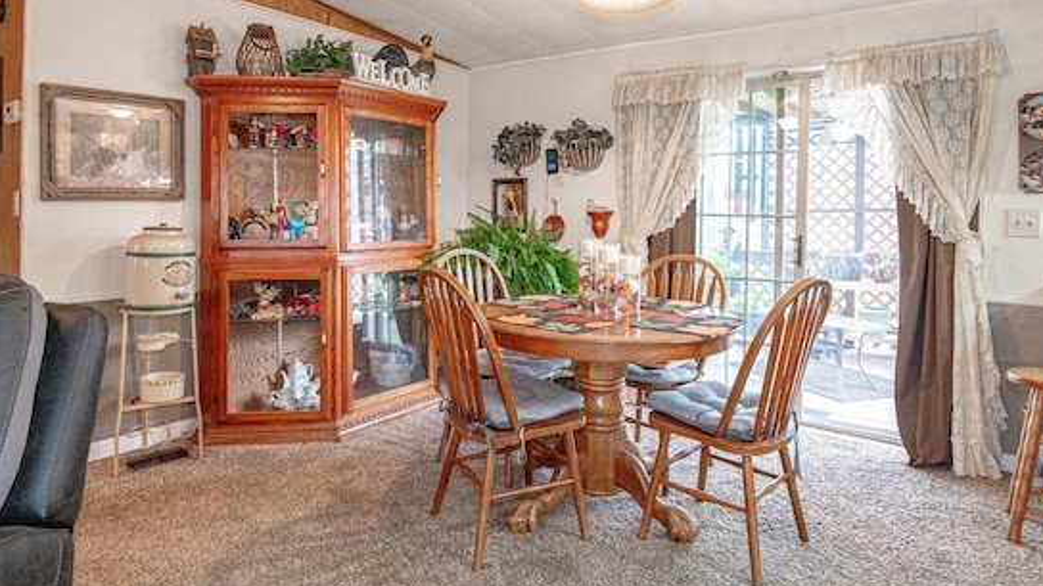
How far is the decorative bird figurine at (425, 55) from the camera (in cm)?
374.4
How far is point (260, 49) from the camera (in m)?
3.145
